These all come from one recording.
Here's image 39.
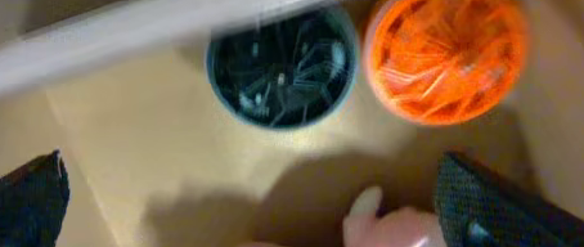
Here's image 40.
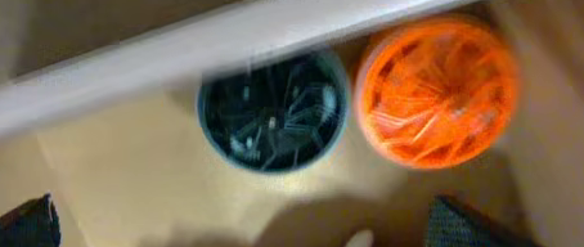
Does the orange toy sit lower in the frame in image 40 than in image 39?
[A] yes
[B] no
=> A
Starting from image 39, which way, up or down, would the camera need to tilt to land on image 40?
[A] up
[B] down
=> A
